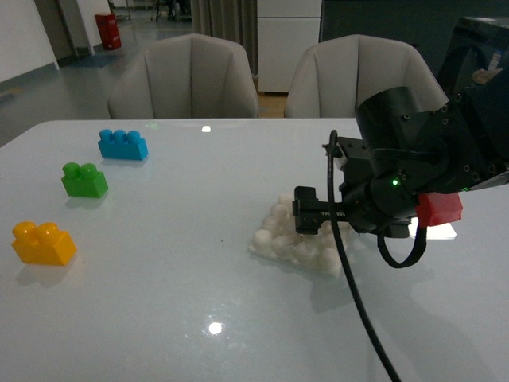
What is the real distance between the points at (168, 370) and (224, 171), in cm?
38.0
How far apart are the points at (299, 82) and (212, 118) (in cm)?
30.1
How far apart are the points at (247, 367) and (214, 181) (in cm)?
33.9
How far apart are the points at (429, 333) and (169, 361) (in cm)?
28.9
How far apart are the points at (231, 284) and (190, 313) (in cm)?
6.1
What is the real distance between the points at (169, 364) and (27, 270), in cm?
25.3
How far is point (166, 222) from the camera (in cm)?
51.2
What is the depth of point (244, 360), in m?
0.32
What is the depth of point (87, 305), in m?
0.40
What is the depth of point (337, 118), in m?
0.95
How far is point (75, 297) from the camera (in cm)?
39.8
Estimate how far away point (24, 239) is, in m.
0.42
